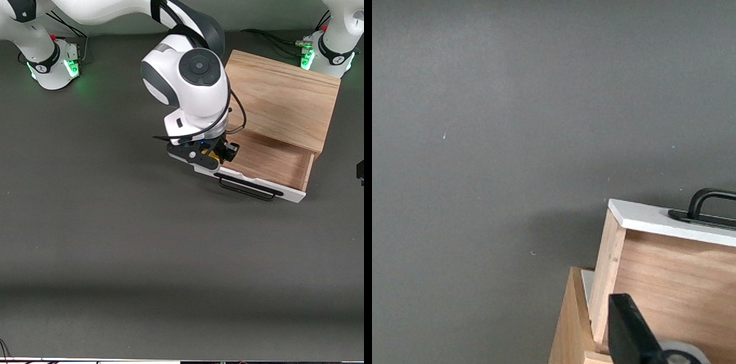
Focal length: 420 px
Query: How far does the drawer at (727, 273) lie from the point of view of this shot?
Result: 450 mm
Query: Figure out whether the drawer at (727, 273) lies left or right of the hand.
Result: Right
